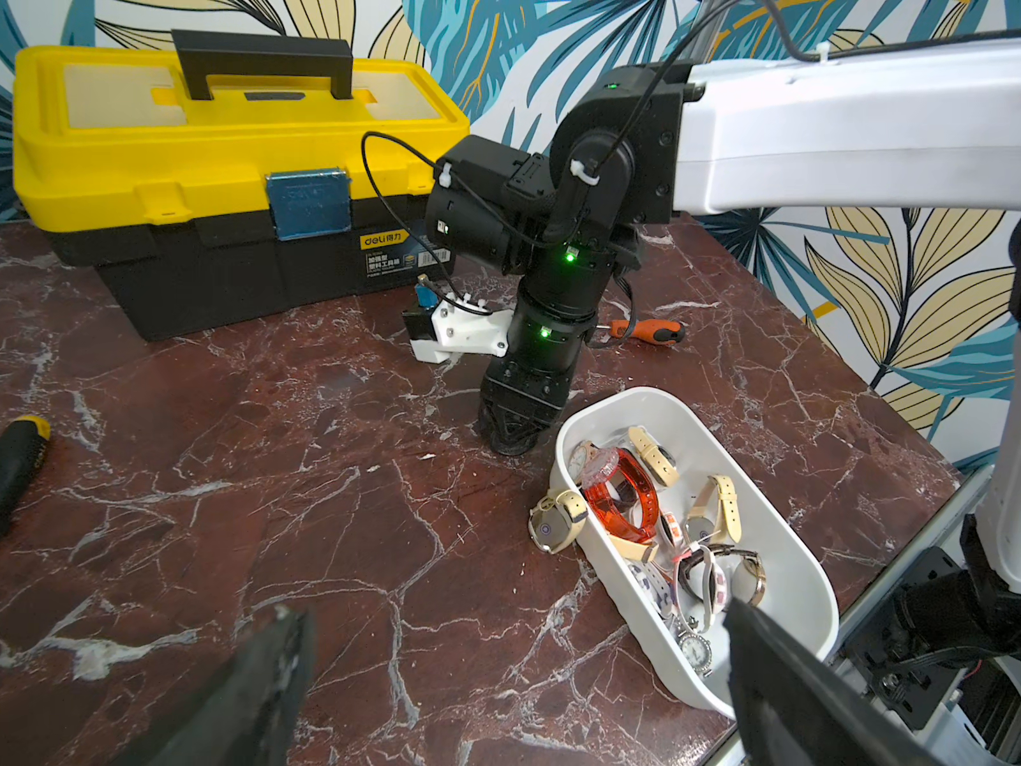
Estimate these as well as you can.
Moving the cream-strapped watch located at x=704, y=530 over to the storage box located at x=189, y=171 requires a horizontal shift in the frame to the left.
Taking the beige watch located at x=648, y=450 as reference, the storage box located at x=189, y=171 appears on the left side in the photo.
The vertical direction in the picture that takes the beige watch located at x=648, y=450 to the storage box located at x=189, y=171 is up.
the on-screen vertical direction for getting the cream-strapped watch located at x=704, y=530 to the storage box located at x=189, y=171 is up
